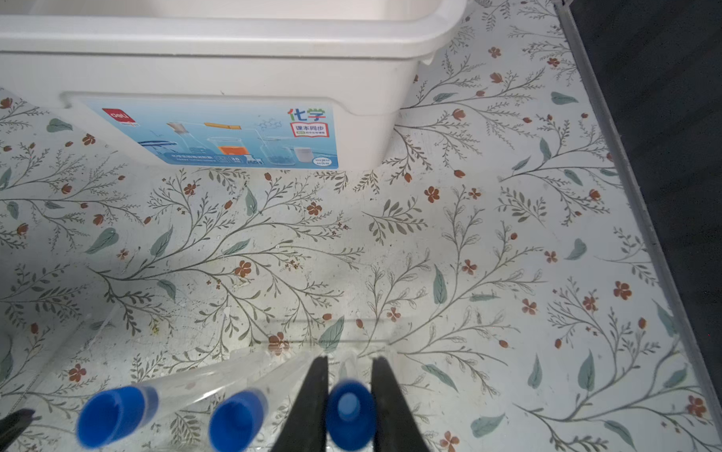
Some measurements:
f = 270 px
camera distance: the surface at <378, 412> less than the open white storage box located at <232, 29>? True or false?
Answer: True.
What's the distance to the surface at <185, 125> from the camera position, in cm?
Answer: I'd estimate 20.5 centimetres.
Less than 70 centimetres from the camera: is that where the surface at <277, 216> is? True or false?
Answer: True.
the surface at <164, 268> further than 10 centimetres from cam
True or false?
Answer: True.
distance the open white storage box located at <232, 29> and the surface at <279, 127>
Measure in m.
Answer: That's roughly 0.089 metres.
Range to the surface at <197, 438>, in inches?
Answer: Roughly 8.7 inches from the viewpoint.
